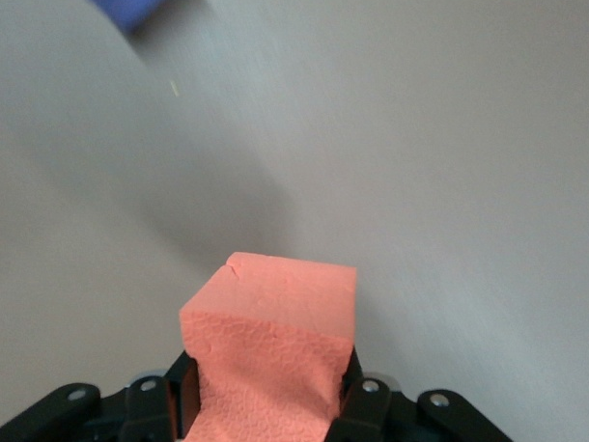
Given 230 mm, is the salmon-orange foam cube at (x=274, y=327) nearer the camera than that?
yes
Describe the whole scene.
A black gripper reaches in from the bottom edge, with a salmon-orange foam block between its jaws. Behind it is a smooth, slightly shiny grey surface with soft shadows, and part of a blue object shows in the top left corner.
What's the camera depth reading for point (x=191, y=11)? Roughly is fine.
252 mm
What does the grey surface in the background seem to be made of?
It looks like brushed metal.
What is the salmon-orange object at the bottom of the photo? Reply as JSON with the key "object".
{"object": "foam block"}
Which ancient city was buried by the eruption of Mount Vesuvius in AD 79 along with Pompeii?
Herculaneum was buried along with Pompeii.
